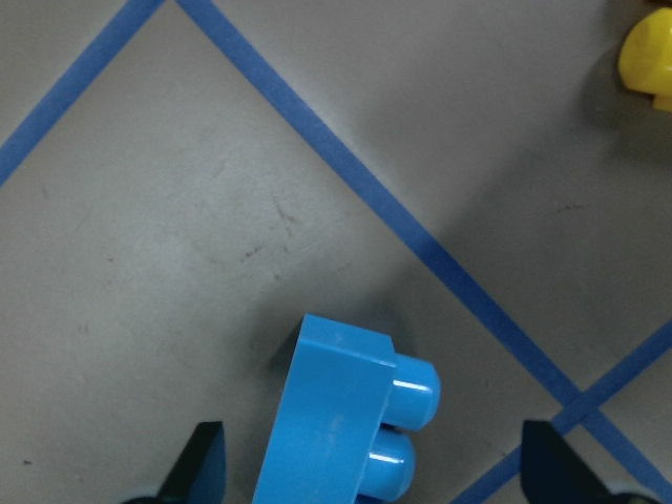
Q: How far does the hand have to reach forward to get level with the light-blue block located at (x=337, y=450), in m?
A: 0.020
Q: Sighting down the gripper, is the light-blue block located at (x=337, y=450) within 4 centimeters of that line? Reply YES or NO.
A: YES
